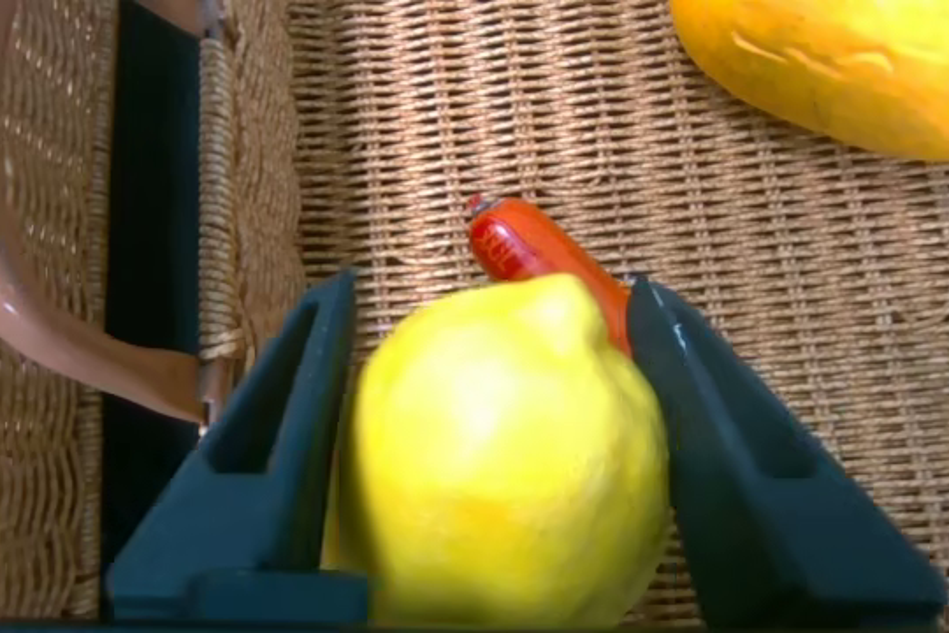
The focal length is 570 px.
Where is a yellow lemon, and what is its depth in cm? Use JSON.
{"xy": [494, 459], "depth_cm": 9.2}
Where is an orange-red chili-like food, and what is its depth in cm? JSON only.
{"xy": [540, 255], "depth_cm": 18.4}
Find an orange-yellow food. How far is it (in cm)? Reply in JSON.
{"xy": [856, 71], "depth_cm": 17.1}
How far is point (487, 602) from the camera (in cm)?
9.3
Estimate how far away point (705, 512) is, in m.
0.095
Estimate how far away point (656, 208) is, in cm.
21.0
